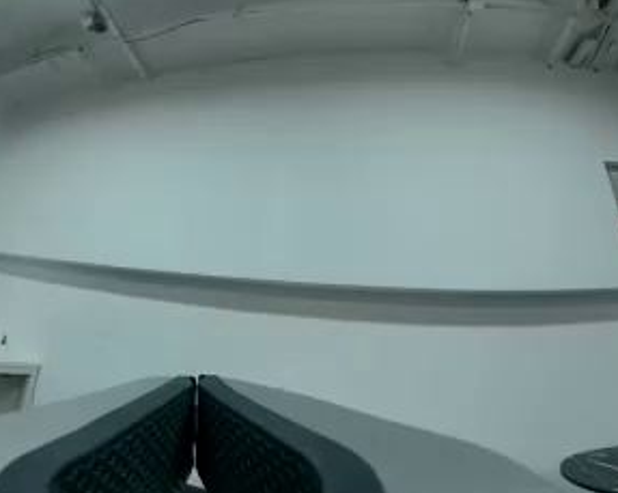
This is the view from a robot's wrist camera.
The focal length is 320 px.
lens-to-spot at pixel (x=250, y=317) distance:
1.70 meters
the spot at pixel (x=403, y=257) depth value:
1.63 meters
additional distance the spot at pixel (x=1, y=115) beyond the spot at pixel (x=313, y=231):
0.32 meters
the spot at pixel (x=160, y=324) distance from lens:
1.68 meters
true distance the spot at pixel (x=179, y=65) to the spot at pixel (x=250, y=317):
1.91 meters
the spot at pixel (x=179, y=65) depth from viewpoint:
2.10 meters
